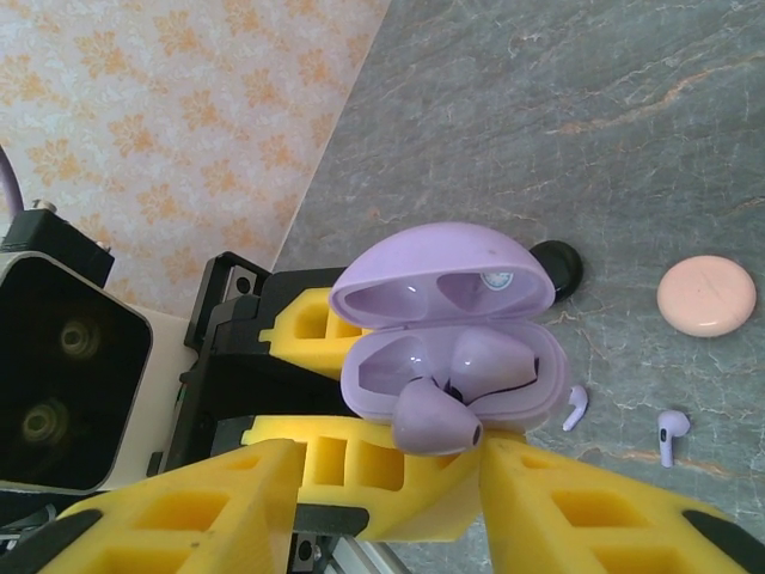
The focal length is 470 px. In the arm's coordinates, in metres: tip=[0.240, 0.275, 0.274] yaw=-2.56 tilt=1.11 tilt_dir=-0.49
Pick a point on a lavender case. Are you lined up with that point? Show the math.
Lavender case: pixel (434, 281)
Spot straight below the gripper: (436, 463)
Offset right in the image ≈ 0.017 m
Offset up in the image ≈ 0.032 m
Image right, in the arm's axes = (cos(yaw), sin(yaw)) = (cos(-2.56), sin(-2.56)) = (-0.836, -0.549)
Image up, in the arm's axes = (-sin(yaw), cos(yaw)) = (0.549, -0.836)
Move = offset right × image right + offset up × image up = 0.017 × (-0.836, -0.549) + 0.032 × (0.549, -0.836) = (0.003, -0.036) m
New position = tip + move = (0.240, 0.275) + (0.003, -0.036) = (0.243, 0.239) m
Length of the move = √(0.003² + (-0.036)²) = 0.036 m
Lined up (within 0.02 m)? 0.036 ≥ 0.02, so no
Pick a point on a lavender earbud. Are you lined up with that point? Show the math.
Lavender earbud: pixel (434, 425)
Spot straight below the gripper: (436, 463)
Offset right in the image ≈ 0.012 m
Offset up in the image ≈ 0.005 m
Image right, in the arm's axes = (cos(yaw), sin(yaw)) = (cos(-2.56), sin(-2.56)) = (-0.836, -0.549)
Image up, in the arm's axes = (-sin(yaw), cos(yaw)) = (0.549, -0.836)
Move = offset right × image right + offset up × image up = 0.012 × (-0.836, -0.549) + 0.005 × (0.549, -0.836) = (-0.007, -0.011) m
New position = tip + move = (0.240, 0.275) + (-0.007, -0.011) = (0.233, 0.264) m
Length of the move = √((-0.007)² + (-0.011)²) = 0.013 m
Lined up (within 0.02 m)? 0.013 < 0.02, so yes
